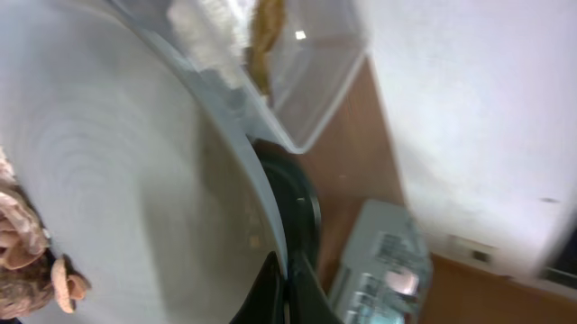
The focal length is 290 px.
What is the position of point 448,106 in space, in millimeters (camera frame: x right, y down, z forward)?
(316, -112, 578)

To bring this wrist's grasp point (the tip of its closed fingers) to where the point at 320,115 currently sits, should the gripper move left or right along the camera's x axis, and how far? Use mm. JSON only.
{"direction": "right", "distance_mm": 33}

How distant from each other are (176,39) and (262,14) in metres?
0.098

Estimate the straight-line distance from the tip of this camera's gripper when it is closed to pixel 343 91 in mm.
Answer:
256

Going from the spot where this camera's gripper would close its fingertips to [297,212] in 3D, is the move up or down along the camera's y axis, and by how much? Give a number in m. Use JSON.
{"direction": "down", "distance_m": 0.045}

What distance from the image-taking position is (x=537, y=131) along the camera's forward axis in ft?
1.724

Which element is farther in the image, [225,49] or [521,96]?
[521,96]

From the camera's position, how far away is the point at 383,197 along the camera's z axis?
2.514 ft

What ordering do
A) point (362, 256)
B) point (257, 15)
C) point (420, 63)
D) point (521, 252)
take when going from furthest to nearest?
1. point (521, 252)
2. point (362, 256)
3. point (420, 63)
4. point (257, 15)

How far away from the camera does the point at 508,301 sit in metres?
0.995

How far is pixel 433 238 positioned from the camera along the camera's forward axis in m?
1.131

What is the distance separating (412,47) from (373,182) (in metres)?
0.309

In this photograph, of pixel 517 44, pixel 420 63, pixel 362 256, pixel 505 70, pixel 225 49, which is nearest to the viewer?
pixel 225 49

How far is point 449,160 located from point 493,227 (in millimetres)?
319

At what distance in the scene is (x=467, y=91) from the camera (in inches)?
20.87

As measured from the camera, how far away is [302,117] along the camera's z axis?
0.311 meters

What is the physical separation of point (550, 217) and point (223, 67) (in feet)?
2.734

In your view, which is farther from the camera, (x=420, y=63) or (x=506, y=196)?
(x=506, y=196)

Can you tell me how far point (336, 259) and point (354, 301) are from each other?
0.291 ft

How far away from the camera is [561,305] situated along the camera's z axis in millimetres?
911

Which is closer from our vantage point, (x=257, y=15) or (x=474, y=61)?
(x=257, y=15)

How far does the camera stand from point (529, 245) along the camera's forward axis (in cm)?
83.1

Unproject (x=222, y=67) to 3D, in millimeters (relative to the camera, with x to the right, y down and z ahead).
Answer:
(-62, -89, 270)

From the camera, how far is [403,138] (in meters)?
0.726

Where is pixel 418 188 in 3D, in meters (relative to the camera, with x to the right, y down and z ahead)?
(0.391, 0.077, 0.881)

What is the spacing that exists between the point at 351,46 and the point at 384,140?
1.313 feet

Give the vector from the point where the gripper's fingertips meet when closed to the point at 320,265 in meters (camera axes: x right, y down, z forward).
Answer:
(0.061, 0.166, 0.469)
